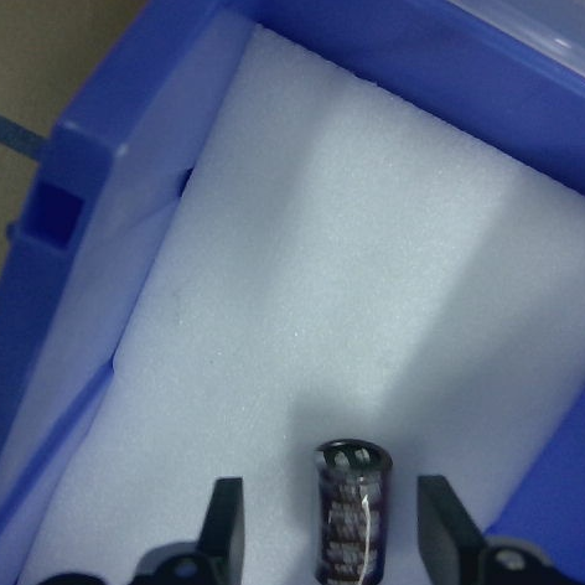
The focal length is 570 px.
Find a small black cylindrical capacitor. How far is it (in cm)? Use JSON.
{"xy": [352, 513], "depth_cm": 21.7}
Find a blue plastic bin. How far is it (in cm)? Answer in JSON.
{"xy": [84, 208], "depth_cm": 12.8}
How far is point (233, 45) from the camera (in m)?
0.191
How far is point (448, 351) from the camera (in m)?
0.236
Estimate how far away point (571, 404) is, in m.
0.236
